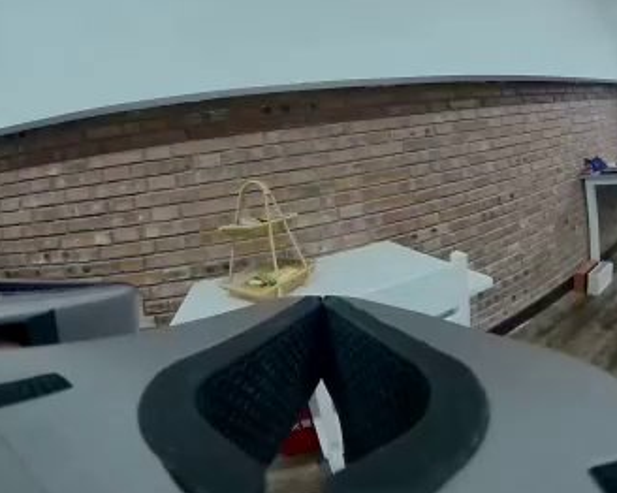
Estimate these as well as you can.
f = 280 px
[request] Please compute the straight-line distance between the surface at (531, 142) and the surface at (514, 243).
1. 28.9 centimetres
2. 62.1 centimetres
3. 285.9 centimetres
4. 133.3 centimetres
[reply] 2
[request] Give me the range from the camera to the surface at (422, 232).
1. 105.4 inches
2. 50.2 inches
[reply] 2
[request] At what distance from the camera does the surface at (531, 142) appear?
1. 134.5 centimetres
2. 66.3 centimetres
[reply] 1
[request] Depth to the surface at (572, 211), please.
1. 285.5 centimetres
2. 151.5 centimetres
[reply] 2
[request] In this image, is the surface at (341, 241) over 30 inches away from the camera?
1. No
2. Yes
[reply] 2
